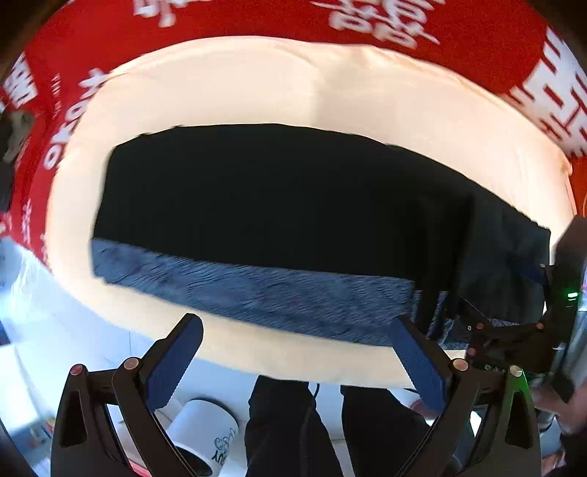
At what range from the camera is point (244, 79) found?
276 mm

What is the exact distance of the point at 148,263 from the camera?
211 mm

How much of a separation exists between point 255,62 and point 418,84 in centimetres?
26.2

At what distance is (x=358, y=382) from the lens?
21.8cm

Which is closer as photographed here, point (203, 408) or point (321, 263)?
point (321, 263)

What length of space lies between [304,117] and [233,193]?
16.5 cm

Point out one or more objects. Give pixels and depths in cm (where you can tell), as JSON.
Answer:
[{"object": "pants", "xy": [275, 205], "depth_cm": 20.1}, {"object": "desk", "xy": [256, 91], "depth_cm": 27.8}, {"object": "exposed strip", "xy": [256, 293], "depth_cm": 20.5}, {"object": "red cloth", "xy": [256, 18]}]

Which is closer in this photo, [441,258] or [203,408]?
[441,258]

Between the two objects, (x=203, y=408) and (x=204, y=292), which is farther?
(x=203, y=408)

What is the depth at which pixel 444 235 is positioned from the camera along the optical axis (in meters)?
0.184

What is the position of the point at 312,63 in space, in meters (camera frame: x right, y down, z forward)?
(0.025, -0.278, 0.253)

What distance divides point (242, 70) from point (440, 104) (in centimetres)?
32.2

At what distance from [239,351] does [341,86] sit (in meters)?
0.378

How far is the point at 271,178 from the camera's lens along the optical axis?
20.1 cm

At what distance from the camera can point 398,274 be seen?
189mm

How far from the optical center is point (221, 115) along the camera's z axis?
28.2 cm

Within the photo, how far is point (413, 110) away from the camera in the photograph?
0.264m

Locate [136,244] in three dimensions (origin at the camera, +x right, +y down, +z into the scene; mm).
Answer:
(-178, -5, 209)
